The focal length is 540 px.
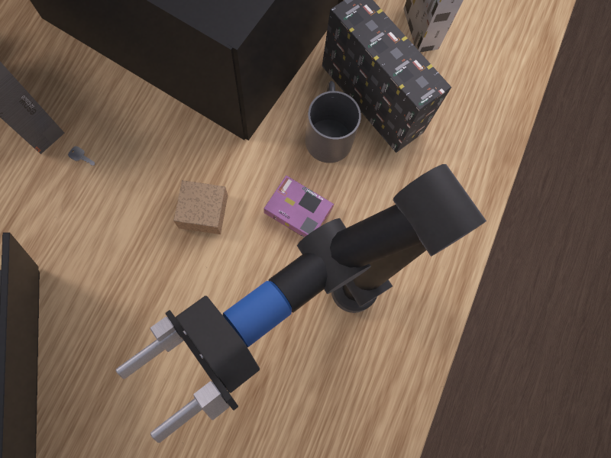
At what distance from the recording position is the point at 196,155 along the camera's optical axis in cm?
90.9

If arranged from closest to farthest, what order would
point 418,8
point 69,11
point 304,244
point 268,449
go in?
point 304,244 → point 268,449 → point 69,11 → point 418,8

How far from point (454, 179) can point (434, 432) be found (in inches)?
45.78

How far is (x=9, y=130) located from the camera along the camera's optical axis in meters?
0.903

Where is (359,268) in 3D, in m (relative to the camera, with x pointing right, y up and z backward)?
(0.054, -0.039, -0.536)

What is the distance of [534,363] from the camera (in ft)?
4.896

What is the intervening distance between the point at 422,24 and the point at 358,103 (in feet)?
0.575

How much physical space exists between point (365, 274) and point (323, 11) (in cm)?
48.2

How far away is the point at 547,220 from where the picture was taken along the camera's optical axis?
1602 mm

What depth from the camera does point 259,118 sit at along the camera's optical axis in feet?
2.970

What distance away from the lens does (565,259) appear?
5.163 ft

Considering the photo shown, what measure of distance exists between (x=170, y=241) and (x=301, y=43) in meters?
0.389

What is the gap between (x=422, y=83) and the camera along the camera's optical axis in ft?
2.576

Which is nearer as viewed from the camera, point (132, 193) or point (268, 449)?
point (268, 449)

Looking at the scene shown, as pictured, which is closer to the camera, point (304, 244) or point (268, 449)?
point (304, 244)

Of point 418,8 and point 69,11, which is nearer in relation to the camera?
point 69,11

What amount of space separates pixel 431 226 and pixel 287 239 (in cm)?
45.9

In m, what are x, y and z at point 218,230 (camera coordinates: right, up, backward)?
(-0.138, -0.002, -0.848)

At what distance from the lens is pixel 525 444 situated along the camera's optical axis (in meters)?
1.437

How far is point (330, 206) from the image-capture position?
86.9 centimetres

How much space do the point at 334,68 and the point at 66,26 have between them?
46.9 cm

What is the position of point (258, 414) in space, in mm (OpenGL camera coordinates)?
(-71, -279, -810)

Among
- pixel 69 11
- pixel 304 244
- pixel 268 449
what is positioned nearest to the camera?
pixel 304 244
